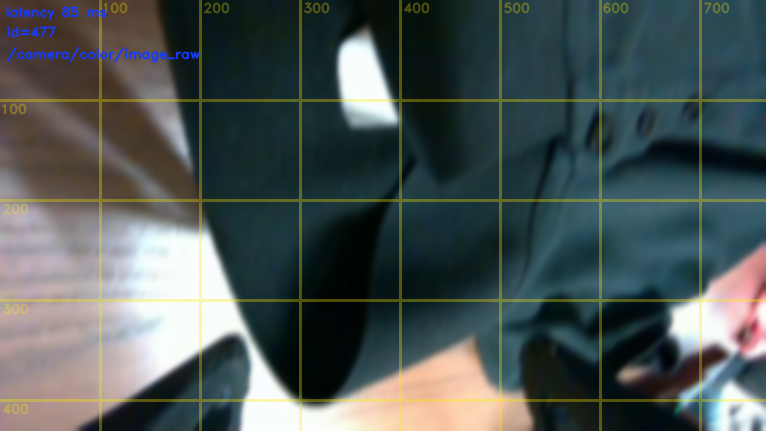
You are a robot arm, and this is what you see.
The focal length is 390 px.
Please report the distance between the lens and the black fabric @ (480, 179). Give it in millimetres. 137
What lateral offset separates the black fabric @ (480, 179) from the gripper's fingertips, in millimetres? 34 right
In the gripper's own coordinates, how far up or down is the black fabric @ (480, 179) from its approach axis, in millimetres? 23 up
